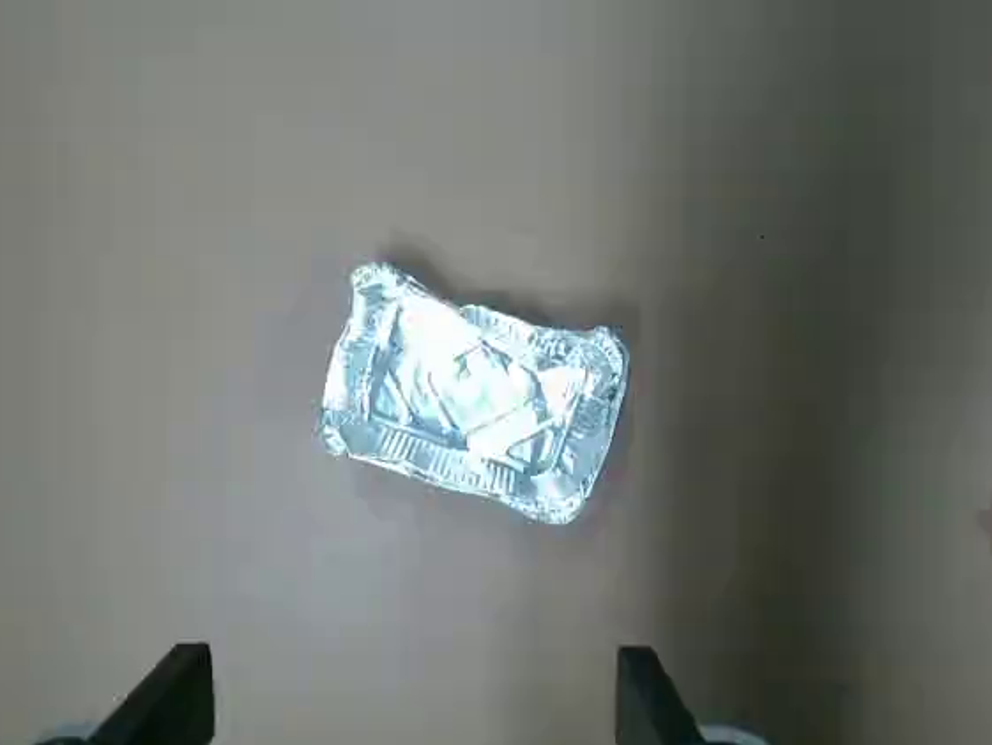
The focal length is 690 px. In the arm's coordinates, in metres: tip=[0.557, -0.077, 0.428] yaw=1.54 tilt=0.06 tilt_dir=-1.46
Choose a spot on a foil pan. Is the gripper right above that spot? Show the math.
Foil pan: pixel (474, 393)
Where the gripper would land: (482, 428)
Error right in the picture: about -0.007 m
Error up in the picture: about 0.029 m
Picture right, in the arm's axes = (cos(yaw), sin(yaw)) = (cos(1.54), sin(1.54)) = (0.031, 1.000)
Picture up, in the arm's axes = (-sin(yaw), cos(yaw)) = (-1.000, 0.031)
Move = error right * picture right + error up * picture up = -0.007 * (0.031, 1.000) + 0.029 * (-1.000, 0.031) = (-0.029, -0.006) m
New position = tip + move = (0.557, -0.077) + (-0.029, -0.006) = (0.528, -0.083) m
Length of the move = sqrt((-0.029)^2 + (-0.006)^2) = 0.030 m
Lined up (within 0.02 m)? 0.030 >= 0.02, so no
